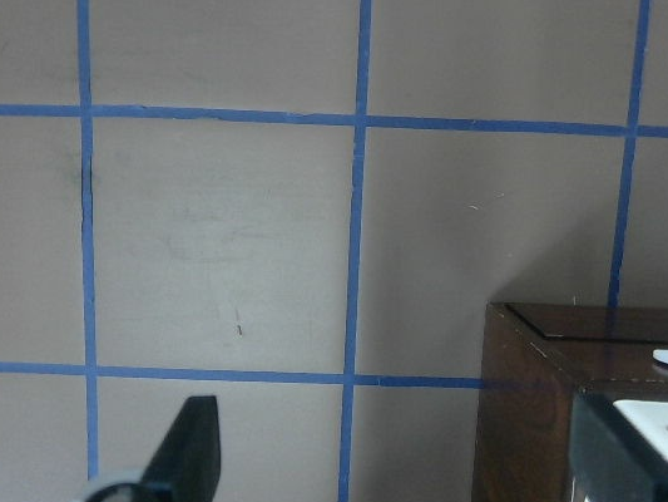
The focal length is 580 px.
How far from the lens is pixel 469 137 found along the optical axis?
0.51 metres

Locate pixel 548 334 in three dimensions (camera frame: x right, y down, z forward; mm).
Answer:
(163, 63, 438)

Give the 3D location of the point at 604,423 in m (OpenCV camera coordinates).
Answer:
(0.055, 0.035, 0.118)

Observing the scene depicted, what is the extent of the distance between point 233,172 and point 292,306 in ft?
0.44

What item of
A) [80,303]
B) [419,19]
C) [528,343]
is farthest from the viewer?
[80,303]

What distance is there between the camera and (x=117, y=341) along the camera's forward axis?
21.29 inches

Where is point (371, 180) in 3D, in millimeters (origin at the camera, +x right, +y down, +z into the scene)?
(34, -64, 519)

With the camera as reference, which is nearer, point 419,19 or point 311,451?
point 419,19

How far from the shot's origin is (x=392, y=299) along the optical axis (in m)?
0.53

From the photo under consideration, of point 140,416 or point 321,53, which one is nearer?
point 321,53

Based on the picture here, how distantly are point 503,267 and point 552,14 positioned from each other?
0.23 m

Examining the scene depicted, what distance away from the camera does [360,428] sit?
54.5 cm

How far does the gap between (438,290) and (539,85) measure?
203mm

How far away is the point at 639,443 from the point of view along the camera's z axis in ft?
0.36

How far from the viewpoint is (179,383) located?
1.784 feet

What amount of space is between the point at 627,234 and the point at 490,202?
12.8 centimetres

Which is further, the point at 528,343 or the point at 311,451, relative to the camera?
the point at 311,451

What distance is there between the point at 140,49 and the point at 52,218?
6.76 inches

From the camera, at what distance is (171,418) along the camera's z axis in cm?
54.8

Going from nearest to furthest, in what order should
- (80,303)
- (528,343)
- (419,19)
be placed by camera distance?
(528,343) → (419,19) → (80,303)

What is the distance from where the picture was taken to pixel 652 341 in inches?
16.96

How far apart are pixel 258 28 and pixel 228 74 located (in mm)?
48

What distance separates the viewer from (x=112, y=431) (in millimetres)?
550
